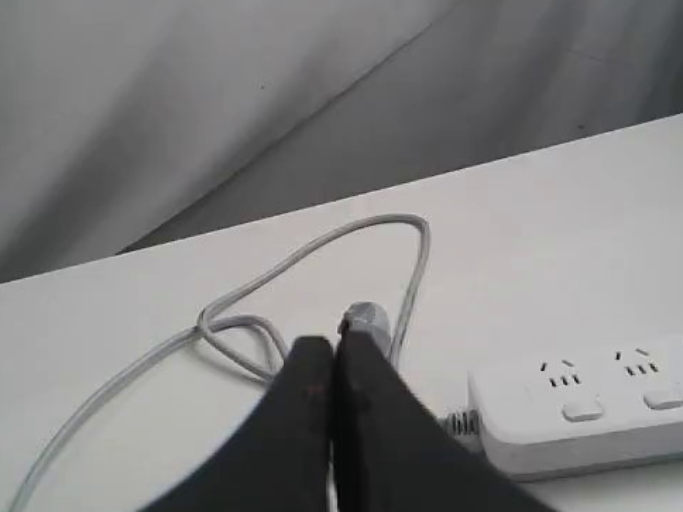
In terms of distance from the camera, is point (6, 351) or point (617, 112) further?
point (617, 112)

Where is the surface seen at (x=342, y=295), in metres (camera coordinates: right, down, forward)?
(0.001, 0.032, 0.559)

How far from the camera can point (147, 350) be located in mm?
530

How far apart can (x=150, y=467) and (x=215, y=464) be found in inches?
14.60

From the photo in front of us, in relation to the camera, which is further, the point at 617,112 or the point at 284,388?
the point at 617,112

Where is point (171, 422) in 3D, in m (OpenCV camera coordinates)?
(-0.110, 0.107, 0.452)

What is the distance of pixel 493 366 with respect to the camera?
0.395m

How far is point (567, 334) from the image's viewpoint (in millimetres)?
468

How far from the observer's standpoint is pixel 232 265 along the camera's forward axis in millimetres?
628

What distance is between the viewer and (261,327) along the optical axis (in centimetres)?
53.4

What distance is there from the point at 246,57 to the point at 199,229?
23.6 centimetres

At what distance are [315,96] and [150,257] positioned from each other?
35.5cm

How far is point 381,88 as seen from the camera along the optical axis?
0.940m

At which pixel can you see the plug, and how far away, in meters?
[364,318], 0.468 meters

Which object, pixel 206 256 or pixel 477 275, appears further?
pixel 206 256

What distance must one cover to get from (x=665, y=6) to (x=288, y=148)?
0.610 m

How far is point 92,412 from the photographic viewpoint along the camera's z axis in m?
0.473

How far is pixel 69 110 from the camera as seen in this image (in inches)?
32.12
